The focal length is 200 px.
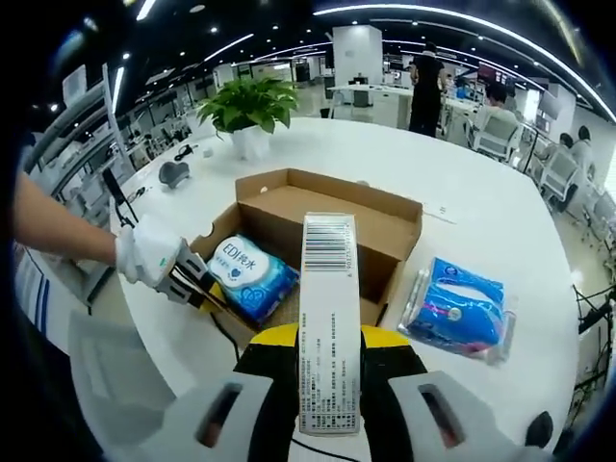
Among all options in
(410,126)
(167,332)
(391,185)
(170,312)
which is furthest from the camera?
(410,126)

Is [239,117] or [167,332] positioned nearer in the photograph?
[167,332]

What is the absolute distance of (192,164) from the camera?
2.515ft

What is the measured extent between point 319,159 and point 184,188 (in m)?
0.50

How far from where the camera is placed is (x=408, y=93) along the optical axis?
229.0 cm

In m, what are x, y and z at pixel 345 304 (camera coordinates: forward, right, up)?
(0.089, 0.009, -0.032)

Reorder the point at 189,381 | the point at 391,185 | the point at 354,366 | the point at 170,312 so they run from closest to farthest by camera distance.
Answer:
the point at 354,366 < the point at 189,381 < the point at 170,312 < the point at 391,185

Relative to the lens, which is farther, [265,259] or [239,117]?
[239,117]

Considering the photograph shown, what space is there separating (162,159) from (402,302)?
5.118 ft

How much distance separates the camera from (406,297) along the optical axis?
0.28 meters

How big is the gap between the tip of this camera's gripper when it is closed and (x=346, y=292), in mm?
47

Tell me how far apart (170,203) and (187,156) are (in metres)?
0.54

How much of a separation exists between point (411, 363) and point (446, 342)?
216mm

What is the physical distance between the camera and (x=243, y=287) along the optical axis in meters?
0.26

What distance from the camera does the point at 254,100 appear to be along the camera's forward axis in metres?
0.53

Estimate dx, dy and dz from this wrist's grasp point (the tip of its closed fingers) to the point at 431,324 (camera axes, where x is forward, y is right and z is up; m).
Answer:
(0.083, 0.123, -0.057)

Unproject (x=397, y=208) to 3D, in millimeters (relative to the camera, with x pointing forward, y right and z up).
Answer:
(352, 133, 49)

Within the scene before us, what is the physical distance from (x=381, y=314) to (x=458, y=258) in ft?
0.77

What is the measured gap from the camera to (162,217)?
49.0 cm

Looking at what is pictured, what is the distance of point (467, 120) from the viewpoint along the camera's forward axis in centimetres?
177.5

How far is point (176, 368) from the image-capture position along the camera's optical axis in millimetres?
206

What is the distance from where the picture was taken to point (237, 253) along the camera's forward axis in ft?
0.95

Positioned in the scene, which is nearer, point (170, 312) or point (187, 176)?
point (170, 312)

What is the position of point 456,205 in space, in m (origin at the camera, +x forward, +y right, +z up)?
(0.426, 0.330, 0.074)

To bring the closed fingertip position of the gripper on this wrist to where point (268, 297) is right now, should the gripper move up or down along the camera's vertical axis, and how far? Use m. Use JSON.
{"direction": "down", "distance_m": 0.029}

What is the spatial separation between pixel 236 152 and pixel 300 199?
0.59 m

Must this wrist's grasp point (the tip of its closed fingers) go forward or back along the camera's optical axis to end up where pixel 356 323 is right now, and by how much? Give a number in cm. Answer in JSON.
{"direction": "back", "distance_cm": 4.3}
